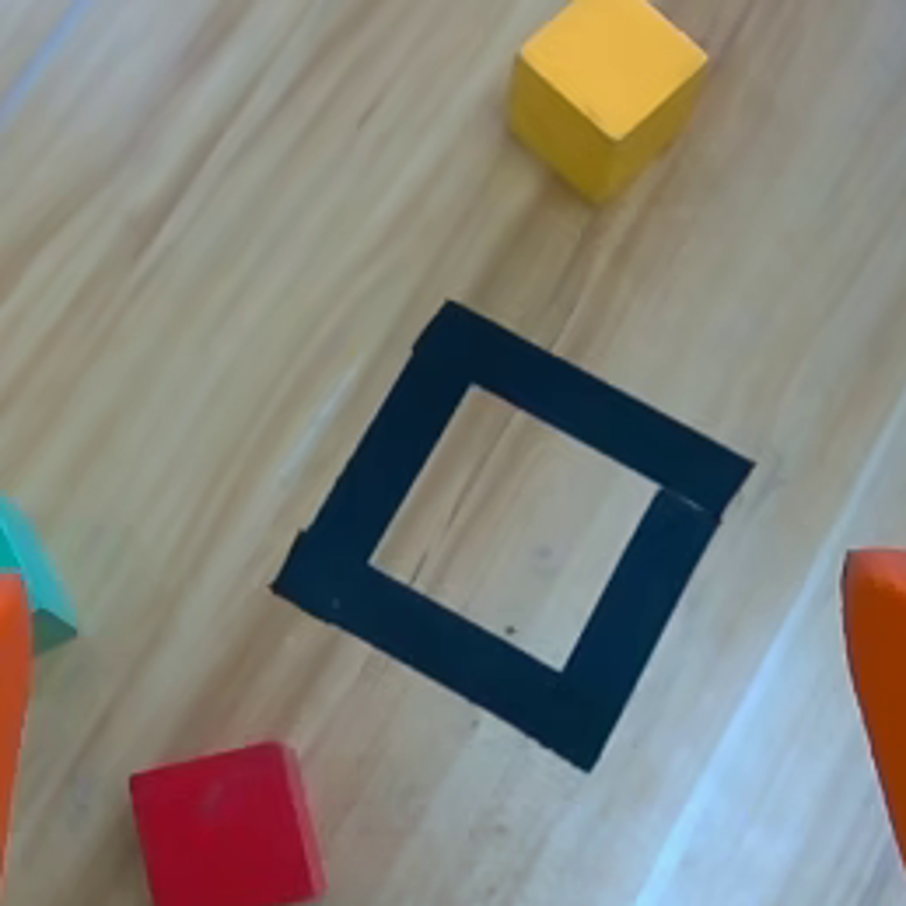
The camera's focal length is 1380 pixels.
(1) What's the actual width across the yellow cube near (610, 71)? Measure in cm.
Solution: 4.9
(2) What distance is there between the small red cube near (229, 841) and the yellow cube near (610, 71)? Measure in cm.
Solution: 23.4
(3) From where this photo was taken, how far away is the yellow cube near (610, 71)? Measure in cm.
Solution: 38.4
